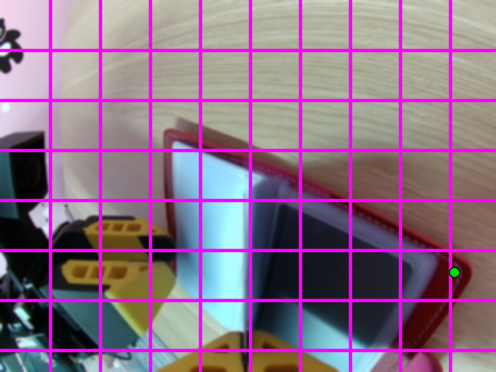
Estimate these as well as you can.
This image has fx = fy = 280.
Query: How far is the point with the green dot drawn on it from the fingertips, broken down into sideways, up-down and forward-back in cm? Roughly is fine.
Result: Right by 6 cm, up by 4 cm and back by 1 cm.
